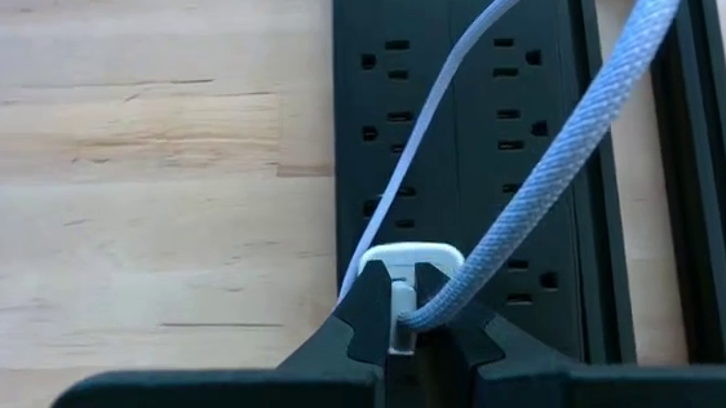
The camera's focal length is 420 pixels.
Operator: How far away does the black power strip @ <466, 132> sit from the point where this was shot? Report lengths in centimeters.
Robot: 16.8cm
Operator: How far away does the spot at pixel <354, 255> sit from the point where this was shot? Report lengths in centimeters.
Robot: 16.2cm
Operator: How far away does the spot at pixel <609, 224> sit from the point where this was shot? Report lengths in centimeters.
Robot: 17.5cm
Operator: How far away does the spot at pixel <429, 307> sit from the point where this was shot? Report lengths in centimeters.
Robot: 7.6cm
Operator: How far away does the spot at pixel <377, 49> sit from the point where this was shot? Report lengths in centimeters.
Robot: 17.3cm
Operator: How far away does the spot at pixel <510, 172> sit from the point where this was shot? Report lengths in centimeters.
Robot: 16.8cm
